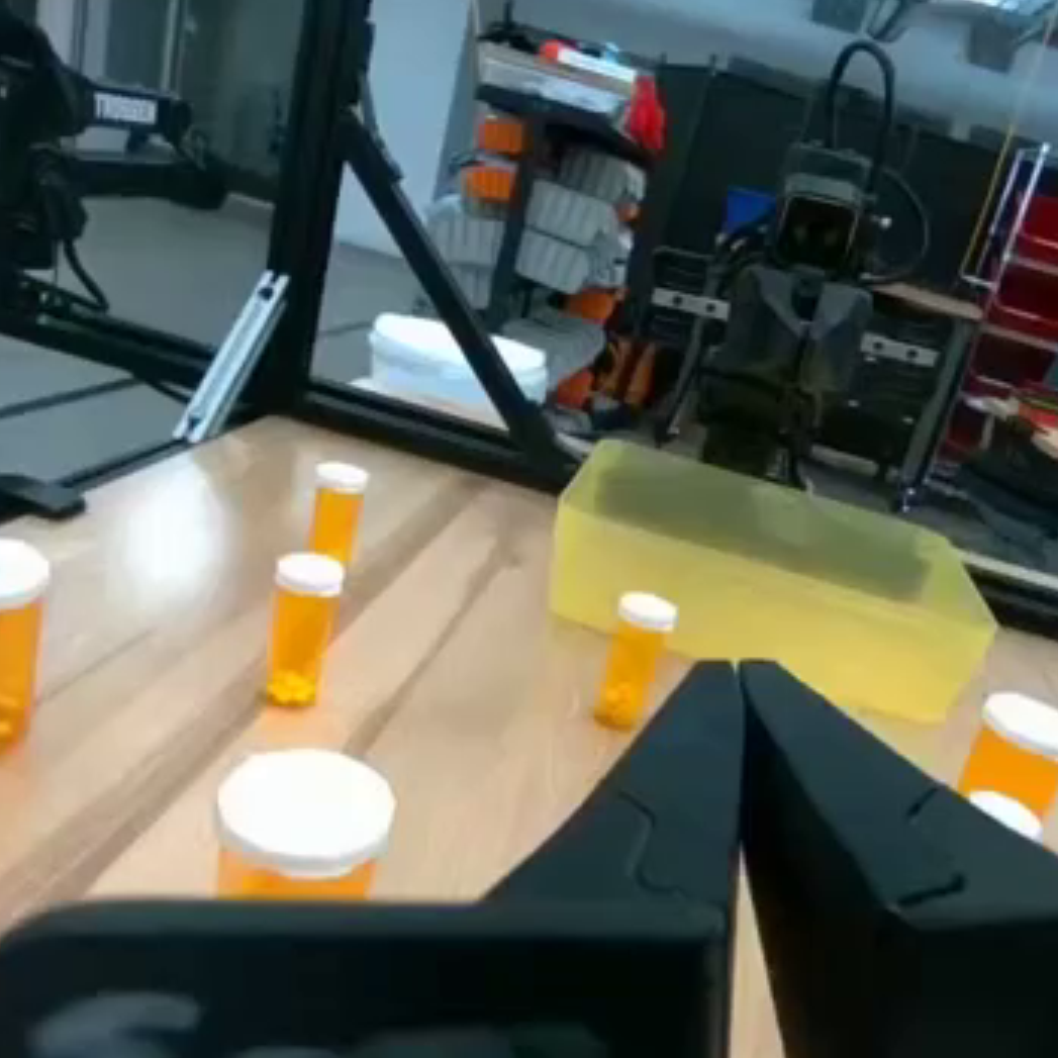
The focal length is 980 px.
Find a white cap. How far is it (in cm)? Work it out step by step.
Position in the image: (304, 807)
Edge pixels: (216, 813), (392, 813)
Apparent size = 392 - 216 = 176 px
Actual size ≈ 4.4 cm
Distance = focal length * actual size / apparent size = 980 * 4.4 / 176 = 24.5 cm
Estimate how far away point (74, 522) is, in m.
0.513
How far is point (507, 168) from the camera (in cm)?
261.7
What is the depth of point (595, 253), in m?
2.900
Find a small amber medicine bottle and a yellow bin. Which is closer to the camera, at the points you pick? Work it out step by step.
Small amber medicine bottle: at (647, 613), depth ≈ 44.6 cm
Yellow bin: at (807, 583), depth ≈ 53.0 cm
Compare the depths: 44.6 < 53.0
Closer to the camera: small amber medicine bottle
